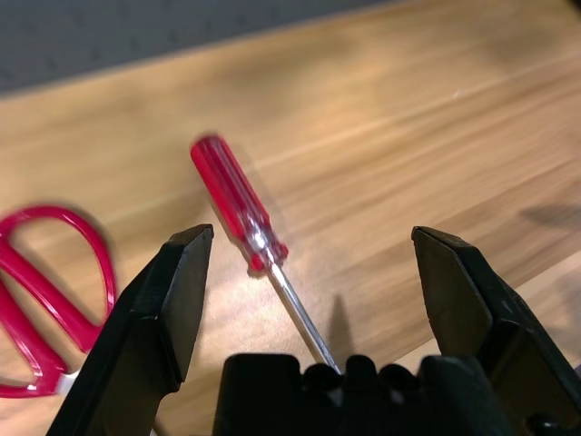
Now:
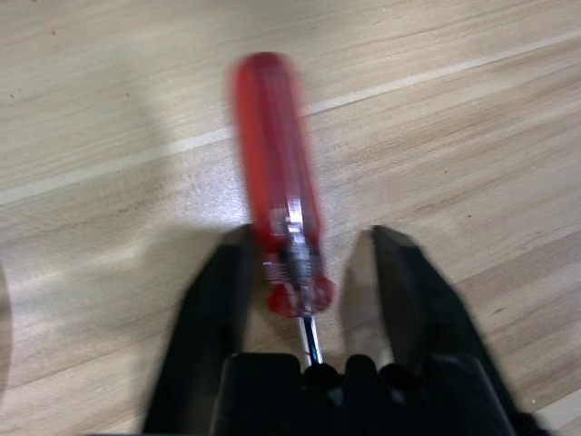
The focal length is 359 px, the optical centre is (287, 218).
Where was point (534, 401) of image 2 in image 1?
hidden
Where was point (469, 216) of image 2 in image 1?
[392, 208]
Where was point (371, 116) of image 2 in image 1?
[323, 156]
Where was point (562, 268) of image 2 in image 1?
[458, 235]
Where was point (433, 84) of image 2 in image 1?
[358, 135]
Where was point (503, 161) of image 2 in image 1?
[408, 174]
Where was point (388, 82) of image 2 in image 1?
[331, 136]
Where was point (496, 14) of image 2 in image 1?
[390, 95]
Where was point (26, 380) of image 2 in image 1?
hidden
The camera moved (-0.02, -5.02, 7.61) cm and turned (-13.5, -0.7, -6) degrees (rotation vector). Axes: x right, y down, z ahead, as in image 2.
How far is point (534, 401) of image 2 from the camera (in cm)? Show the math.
In image 1: hidden, so can't triangulate
Depth ≈ 13.3 cm
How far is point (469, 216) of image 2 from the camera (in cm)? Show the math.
In image 1: (392, 208)
Lens distortion: small
Corrected for the turn = (392, 208) rotated by (13.5, 0.7, 6) degrees = (405, 133)
Parallax in y = 133 − 216 = -83 px
Pixels from centre = 133 − 218 = -85 px
Depth = (focal length × move down − pixels from centre × move ahead) ÷ parallax = (359 × (-5.02) − (-85) × 7.61) ÷ (-83) = (-1802.18 − (-646.85)) ÷ (-83) = -1155.33 ÷ (-83) = 13.9 cm
